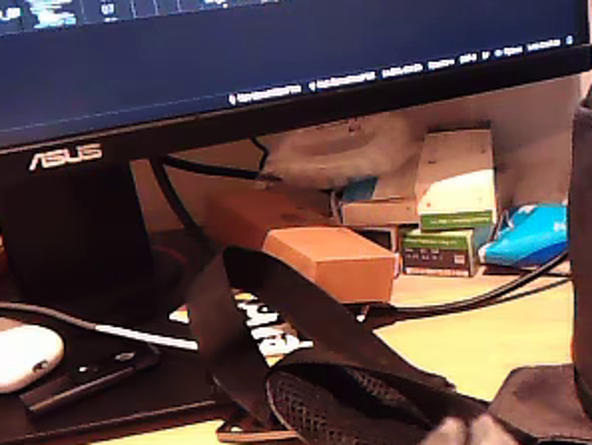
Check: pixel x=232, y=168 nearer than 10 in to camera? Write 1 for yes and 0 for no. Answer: 0
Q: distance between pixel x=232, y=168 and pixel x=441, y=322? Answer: 7.6 in
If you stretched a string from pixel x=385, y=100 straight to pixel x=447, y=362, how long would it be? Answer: 6.2 in
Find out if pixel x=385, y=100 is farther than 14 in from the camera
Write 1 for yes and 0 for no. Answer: 1
